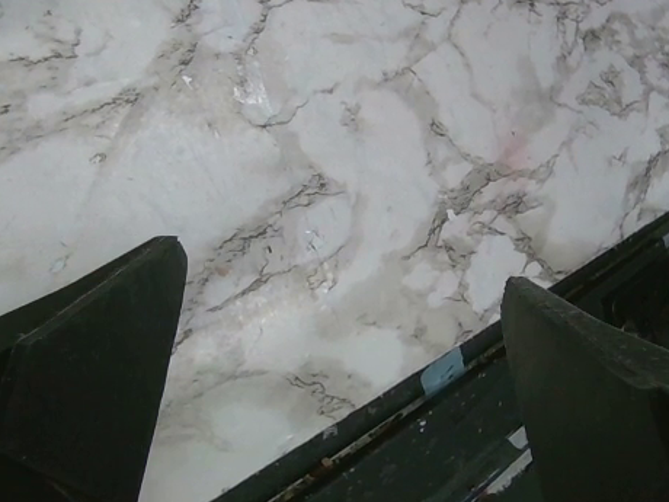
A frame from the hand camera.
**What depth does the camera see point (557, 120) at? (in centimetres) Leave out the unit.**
39.2

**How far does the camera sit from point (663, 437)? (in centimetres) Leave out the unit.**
7.1

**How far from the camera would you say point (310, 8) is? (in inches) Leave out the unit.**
11.1

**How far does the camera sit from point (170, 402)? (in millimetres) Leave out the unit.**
240

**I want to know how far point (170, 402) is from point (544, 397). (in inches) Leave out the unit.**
6.7

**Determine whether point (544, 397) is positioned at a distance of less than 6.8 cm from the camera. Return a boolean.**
False

